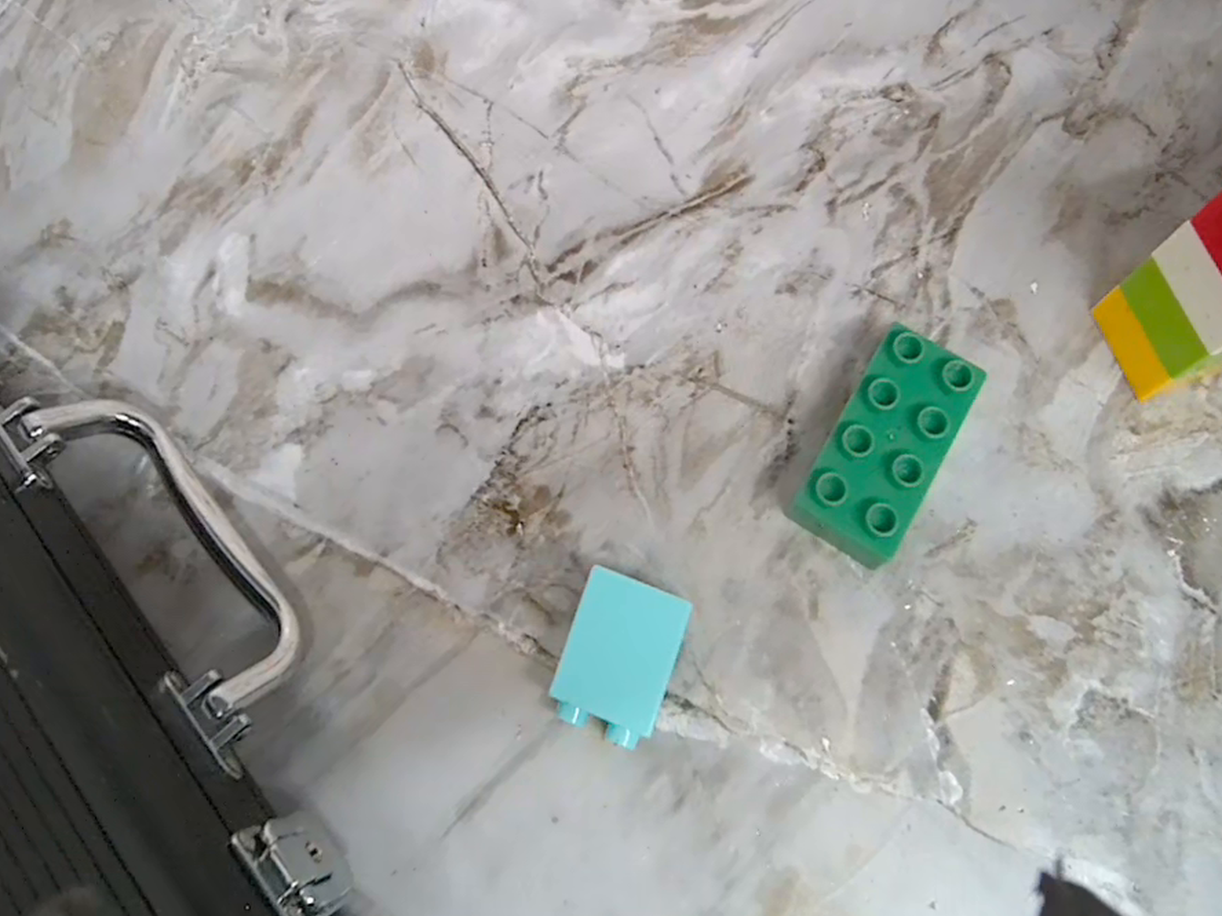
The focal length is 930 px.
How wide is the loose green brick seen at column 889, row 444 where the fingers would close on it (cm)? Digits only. 3.2
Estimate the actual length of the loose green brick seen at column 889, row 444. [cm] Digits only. 6.8
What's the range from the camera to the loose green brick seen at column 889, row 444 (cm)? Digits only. 27.9
